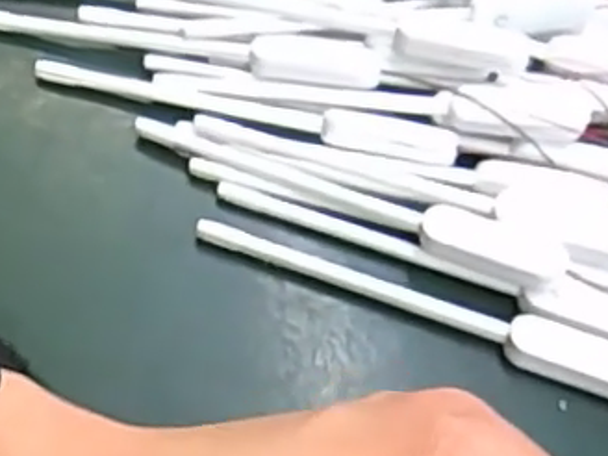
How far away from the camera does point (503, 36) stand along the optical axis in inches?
14.85

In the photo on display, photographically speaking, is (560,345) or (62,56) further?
(62,56)

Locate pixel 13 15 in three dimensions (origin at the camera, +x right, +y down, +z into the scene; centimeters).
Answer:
(-10.3, -7.6, 37.8)

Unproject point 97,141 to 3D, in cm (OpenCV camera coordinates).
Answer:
(-7.0, -2.9, 35.9)

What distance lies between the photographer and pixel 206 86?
36.7 centimetres

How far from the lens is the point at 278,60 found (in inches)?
14.56

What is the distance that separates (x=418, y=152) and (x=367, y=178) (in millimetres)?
20

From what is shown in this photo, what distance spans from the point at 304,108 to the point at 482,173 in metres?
0.06

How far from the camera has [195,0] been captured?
0.38 metres

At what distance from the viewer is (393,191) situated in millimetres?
349

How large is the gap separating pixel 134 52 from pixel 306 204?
0.09 meters

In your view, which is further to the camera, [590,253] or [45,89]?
[45,89]

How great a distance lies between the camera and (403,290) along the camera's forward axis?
33.3 centimetres

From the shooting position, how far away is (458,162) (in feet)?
1.18

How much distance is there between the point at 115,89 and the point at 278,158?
0.06 metres

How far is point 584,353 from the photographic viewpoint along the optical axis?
0.32 metres

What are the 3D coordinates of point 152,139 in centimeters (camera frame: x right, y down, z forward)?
(-5.1, -3.0, 35.8)

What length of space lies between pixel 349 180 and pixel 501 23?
82mm

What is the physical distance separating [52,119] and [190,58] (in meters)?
0.05

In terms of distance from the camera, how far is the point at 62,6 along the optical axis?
0.38m

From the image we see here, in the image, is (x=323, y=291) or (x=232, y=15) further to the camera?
(x=232, y=15)
